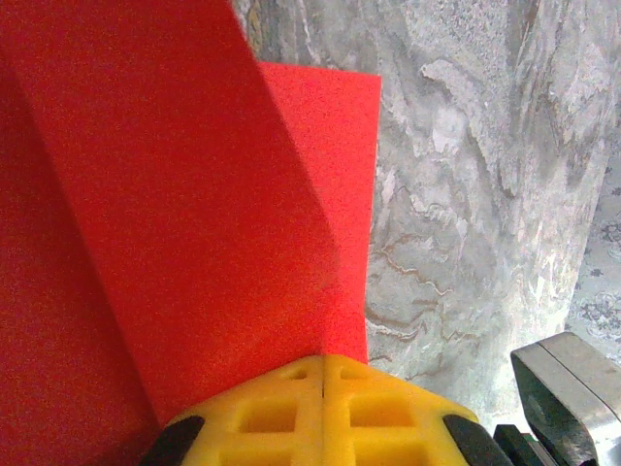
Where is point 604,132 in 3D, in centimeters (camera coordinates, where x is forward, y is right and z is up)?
(37.8, 29.0, 10.2)

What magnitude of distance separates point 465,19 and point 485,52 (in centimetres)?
2.1

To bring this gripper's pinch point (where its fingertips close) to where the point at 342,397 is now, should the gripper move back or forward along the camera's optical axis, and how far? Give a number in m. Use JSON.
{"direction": "back", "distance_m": 0.024}

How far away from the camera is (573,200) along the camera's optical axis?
0.33 m

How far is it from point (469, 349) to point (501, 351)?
0.07m

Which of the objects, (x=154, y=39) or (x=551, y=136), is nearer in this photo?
(x=154, y=39)

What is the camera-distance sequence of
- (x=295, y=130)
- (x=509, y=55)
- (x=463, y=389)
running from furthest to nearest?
1. (x=463, y=389)
2. (x=509, y=55)
3. (x=295, y=130)

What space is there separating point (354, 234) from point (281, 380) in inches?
1.52

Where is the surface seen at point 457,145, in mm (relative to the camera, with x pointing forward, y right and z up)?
(131, 49, 30)

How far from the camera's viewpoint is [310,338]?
0.283 ft

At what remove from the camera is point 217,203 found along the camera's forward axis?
63mm

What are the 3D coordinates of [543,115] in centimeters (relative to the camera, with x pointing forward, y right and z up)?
(20.2, 12.3, 6.4)

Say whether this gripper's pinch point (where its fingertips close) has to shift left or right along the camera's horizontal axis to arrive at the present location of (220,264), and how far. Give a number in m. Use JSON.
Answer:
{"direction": "left", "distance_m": 0.018}

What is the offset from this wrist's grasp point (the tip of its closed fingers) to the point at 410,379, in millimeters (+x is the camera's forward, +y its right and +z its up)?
(52, 35, -20)

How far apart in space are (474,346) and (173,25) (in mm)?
201

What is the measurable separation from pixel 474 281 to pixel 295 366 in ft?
0.40

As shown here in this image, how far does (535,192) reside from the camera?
0.734 ft

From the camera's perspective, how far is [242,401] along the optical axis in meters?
0.07

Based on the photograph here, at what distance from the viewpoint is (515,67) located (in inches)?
6.15

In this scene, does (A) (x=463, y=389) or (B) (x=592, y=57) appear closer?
(A) (x=463, y=389)

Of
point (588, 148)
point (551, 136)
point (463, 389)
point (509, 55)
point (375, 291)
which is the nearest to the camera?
point (375, 291)

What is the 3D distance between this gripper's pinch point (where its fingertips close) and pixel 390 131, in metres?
0.06

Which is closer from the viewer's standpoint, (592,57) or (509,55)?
(509,55)

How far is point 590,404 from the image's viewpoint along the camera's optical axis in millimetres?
112

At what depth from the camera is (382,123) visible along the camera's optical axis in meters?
0.10

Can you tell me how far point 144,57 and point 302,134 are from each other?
0.106ft

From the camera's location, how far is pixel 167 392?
64mm
